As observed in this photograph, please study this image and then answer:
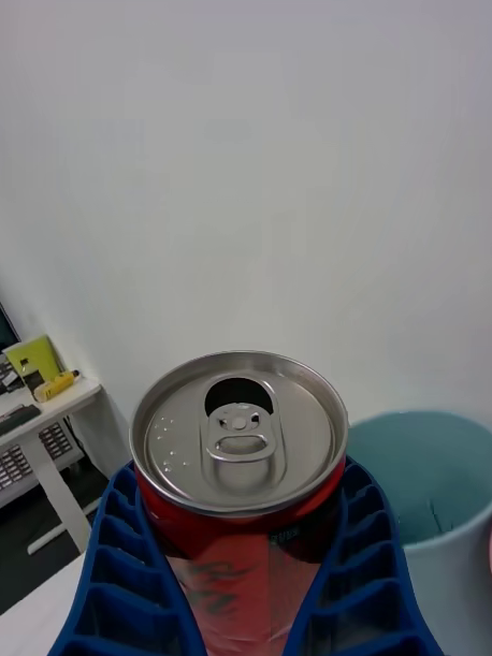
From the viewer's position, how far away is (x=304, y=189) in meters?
0.385

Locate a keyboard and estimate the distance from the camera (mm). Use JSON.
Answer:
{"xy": [31, 411], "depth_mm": 1507}

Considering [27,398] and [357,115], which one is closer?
[357,115]

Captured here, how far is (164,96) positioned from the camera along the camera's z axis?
0.482 m

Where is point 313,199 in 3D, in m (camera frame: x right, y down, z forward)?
(0.061, -0.117, 0.384)

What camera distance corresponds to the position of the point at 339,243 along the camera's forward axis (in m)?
0.382

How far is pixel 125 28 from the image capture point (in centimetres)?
48.7

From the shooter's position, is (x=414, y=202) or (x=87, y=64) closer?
(x=414, y=202)

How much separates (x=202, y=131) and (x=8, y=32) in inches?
22.66

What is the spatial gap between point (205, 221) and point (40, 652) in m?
0.657

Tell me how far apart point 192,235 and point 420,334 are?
330 millimetres

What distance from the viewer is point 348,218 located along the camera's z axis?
1.191 feet

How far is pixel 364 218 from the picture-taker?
1.148ft

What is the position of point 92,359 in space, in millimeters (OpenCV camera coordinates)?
(-515, 104, 1414)

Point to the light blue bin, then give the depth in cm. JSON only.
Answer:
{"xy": [438, 487], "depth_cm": 37.9}

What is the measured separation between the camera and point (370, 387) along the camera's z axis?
17.17 inches

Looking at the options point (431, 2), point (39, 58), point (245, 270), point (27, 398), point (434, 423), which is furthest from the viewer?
point (27, 398)

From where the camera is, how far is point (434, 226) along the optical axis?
30.7 centimetres

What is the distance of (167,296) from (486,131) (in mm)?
552
